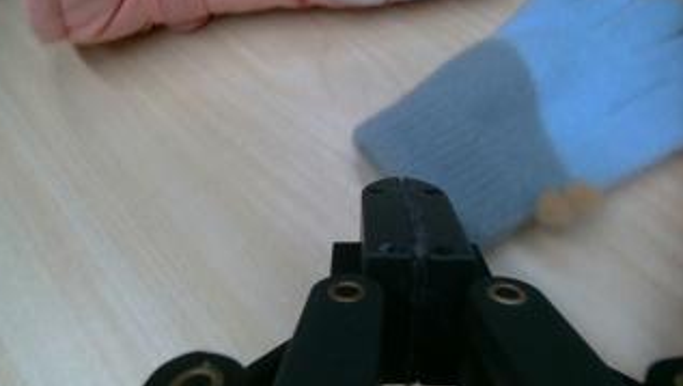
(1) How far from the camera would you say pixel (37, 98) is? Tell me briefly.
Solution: Pixel (37, 98) lies at roughly 7.4 inches from the camera.
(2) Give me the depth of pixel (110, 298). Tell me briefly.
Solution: The image puts pixel (110, 298) at a depth of 5.7 inches.
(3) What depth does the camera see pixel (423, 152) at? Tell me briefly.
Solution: The image puts pixel (423, 152) at a depth of 5.3 inches.
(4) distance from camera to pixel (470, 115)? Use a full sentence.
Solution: From where the picture was taken, pixel (470, 115) is about 5.8 inches away.
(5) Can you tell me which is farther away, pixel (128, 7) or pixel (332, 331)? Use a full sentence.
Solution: Seen from the camera, of pixel (128, 7) and pixel (332, 331) the further one is pixel (128, 7).
